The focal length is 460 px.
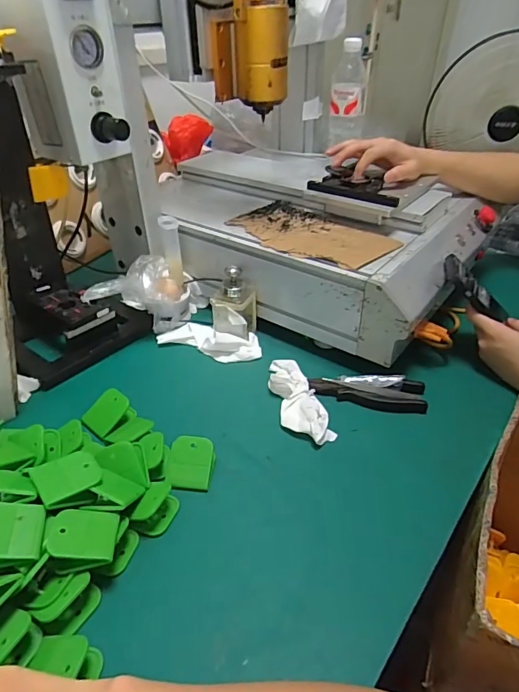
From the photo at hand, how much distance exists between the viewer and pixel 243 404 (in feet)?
1.963

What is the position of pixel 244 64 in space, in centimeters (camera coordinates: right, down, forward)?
(-1.9, -35.9, 58.3)

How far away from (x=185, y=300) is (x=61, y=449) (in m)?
0.320

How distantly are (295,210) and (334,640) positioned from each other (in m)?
0.594

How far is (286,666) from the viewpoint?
357mm

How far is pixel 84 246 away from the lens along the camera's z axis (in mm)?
919

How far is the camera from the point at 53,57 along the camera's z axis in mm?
535

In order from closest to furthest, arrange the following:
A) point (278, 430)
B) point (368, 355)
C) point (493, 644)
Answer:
point (493, 644) → point (278, 430) → point (368, 355)

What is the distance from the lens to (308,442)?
53.8 centimetres

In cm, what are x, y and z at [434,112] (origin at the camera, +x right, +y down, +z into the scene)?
(51.6, -68.9, 134.8)

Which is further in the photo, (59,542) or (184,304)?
(184,304)

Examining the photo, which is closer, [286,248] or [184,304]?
[286,248]

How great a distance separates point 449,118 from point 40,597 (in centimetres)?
151.4

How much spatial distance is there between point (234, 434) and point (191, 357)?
0.542 ft

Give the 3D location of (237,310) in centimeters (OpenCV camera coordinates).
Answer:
(-3.2, -5.2, 66.2)

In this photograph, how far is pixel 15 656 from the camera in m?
0.358

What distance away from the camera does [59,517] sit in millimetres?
408

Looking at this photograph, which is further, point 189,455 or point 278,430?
point 278,430

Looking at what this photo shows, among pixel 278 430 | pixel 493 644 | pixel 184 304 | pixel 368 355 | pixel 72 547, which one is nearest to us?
pixel 493 644

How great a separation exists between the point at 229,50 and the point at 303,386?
44.3cm

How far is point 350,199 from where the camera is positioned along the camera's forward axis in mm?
675

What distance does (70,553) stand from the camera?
1.255 ft

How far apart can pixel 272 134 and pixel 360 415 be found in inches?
30.73
